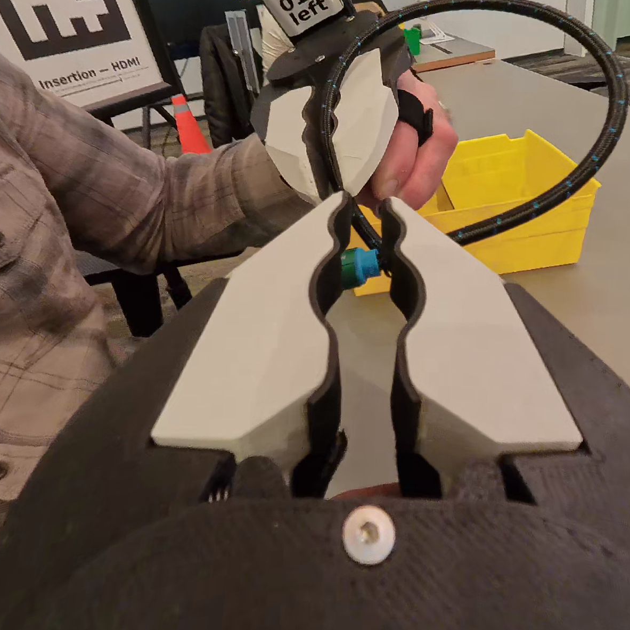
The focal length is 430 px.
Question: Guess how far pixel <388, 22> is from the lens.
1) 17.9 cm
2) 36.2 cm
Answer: 1) 17.9 cm

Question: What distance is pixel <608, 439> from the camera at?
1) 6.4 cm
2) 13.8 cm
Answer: 1) 6.4 cm

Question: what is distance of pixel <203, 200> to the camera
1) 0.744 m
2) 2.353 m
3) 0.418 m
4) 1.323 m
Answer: 3) 0.418 m

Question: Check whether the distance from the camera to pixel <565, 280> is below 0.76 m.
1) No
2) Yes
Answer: 2) Yes

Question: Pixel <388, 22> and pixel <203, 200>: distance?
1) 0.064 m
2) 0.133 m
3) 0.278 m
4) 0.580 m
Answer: 3) 0.278 m

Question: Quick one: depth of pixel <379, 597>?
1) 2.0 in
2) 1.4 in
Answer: 1) 2.0 in

